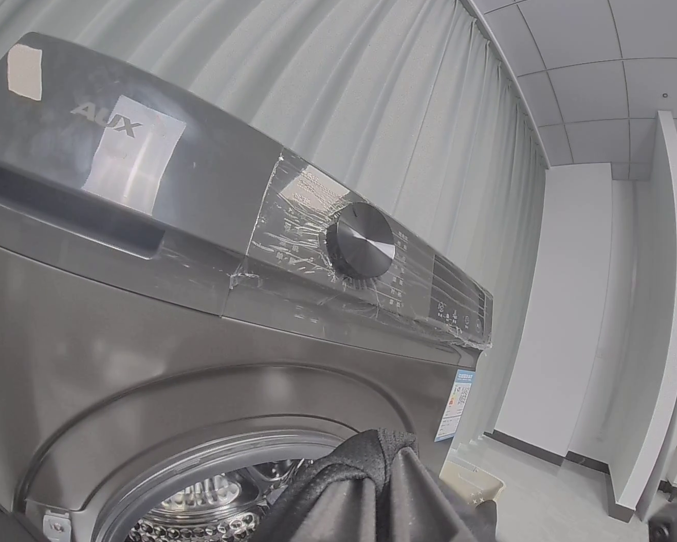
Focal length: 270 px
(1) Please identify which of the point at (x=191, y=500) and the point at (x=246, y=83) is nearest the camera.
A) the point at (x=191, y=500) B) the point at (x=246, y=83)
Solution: A) the point at (x=191, y=500)
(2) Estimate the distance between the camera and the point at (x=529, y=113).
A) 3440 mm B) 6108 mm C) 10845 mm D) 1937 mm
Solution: D) 1937 mm
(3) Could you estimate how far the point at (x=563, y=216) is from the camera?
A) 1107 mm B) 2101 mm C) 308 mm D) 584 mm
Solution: B) 2101 mm
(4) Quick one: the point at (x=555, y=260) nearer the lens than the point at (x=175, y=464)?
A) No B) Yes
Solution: A) No
